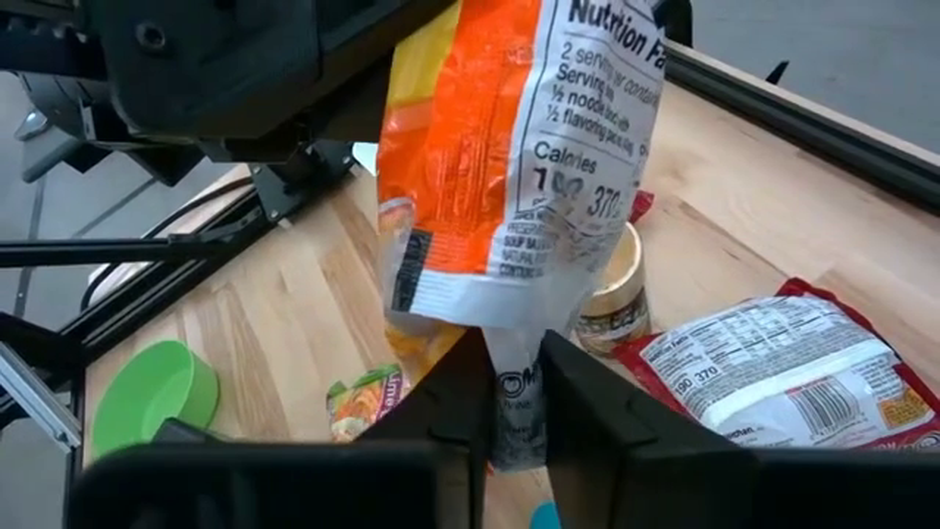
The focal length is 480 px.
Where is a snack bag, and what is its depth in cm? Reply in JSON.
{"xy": [526, 81], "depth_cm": 8.1}
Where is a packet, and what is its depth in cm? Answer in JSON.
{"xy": [779, 369], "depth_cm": 26.3}
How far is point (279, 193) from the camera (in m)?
0.58
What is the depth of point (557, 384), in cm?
8.2
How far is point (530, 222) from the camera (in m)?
0.08
